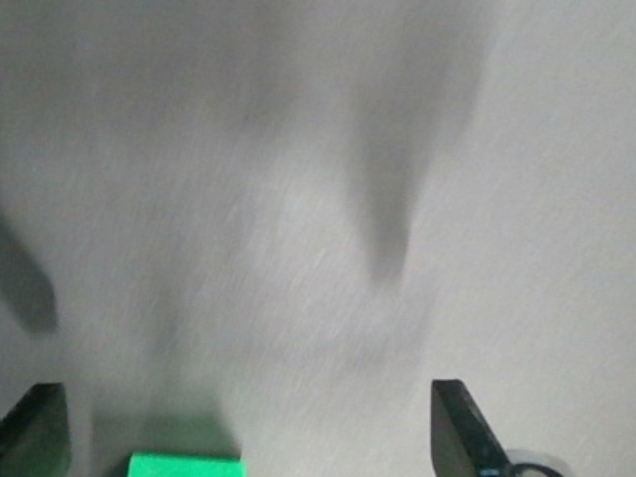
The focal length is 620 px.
Relative to the camera, the spot at pixel (497, 2) sits at a depth of 5.0 inches.
The spot at pixel (100, 274) appears at a camera distance of 6.0 inches.
From the viewpoint of this photo, the spot at pixel (526, 221) is 6.4 inches away.
The camera is separated from the spot at pixel (36, 440) by 5.3 inches.
The spot at pixel (202, 290) lies at a distance from the spot at pixel (36, 440) of about 2.0 inches.
The depth of the spot at pixel (71, 88) is 4.9 inches.
From the viewpoint of this photo, the spot at pixel (202, 290) is 6.3 inches away.
